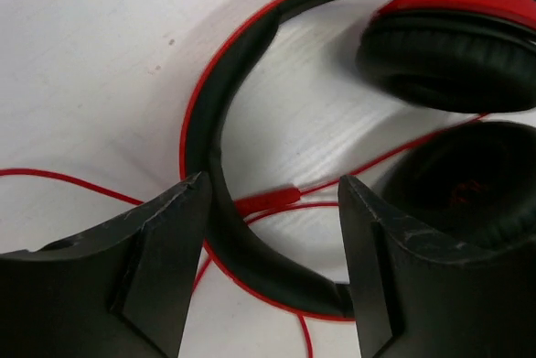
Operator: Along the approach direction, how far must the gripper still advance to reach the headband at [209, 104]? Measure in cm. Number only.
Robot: 3.4
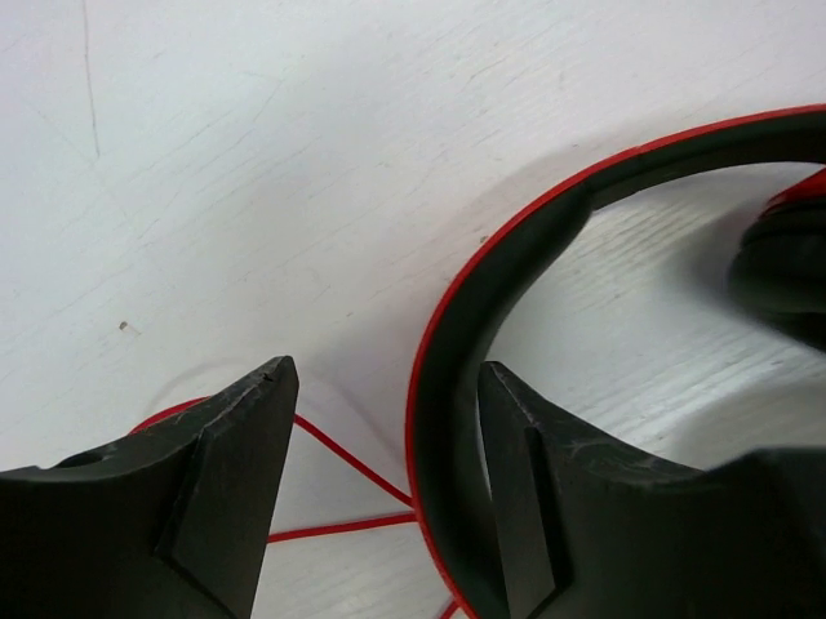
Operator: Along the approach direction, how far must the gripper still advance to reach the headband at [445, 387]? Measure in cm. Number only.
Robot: 0.8
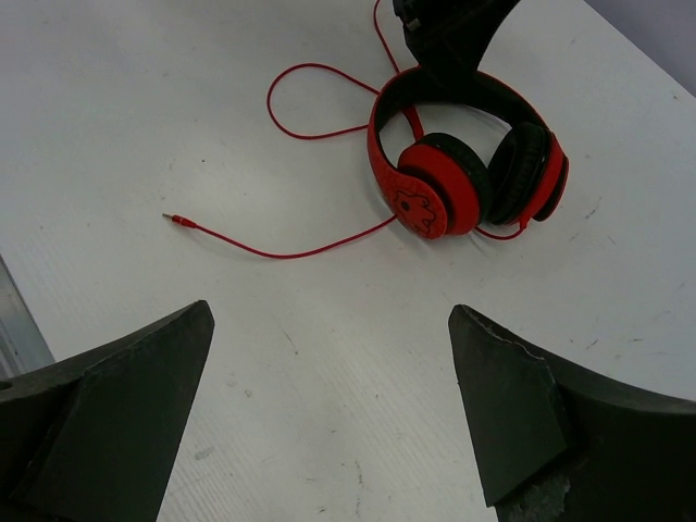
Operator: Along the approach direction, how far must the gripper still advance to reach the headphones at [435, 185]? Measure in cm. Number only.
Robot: 17.7
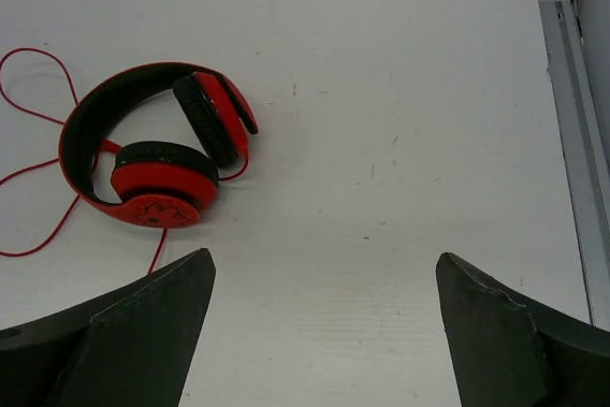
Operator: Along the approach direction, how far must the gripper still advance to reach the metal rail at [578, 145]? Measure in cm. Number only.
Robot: 24.2
